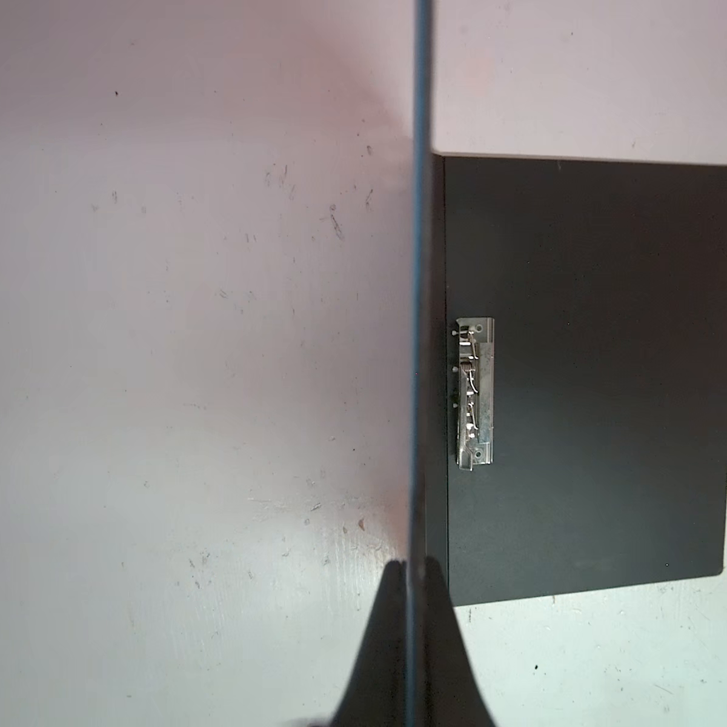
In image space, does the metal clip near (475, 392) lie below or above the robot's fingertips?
Above.

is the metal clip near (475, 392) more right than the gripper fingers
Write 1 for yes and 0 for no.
1

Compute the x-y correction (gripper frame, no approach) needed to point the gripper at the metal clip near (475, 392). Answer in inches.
Right 2.3 inches; down 2.7 inches.

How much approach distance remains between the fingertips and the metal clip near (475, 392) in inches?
Approx. 7.7 inches.

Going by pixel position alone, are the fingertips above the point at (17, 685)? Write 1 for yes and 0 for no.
1.

